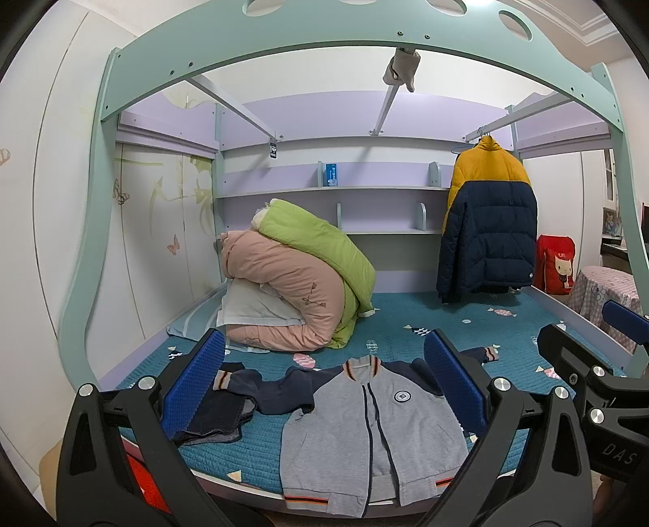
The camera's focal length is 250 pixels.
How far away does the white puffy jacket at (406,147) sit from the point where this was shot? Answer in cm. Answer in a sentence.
I can't spot any white puffy jacket.
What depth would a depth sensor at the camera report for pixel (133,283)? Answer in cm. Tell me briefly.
Roughly 75.0cm.
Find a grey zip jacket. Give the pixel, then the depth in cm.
(373,430), 52.0cm
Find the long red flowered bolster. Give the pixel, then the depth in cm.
I don't see the long red flowered bolster anywhere in the frame.
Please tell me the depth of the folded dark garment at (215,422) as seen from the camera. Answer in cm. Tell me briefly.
Maybe 48.8cm.
